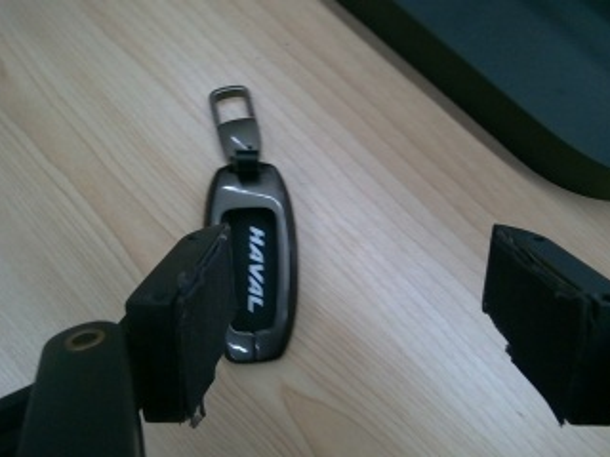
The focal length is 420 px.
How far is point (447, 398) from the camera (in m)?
0.187
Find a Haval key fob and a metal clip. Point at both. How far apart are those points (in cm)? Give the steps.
Haval key fob: at (246, 200), depth ≈ 18.4 cm
Metal clip: at (239, 130), depth ≈ 20.5 cm
Difference across the image ≈ 3.7 cm
Depth difference = 20.5 - 18.4 = 2.1 cm
Straight-line distance = √(difference across the image² + depth difference²) = √(3.7² + 2.1²) = 4.3 cm
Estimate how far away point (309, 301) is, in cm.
19.4
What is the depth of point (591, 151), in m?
0.224
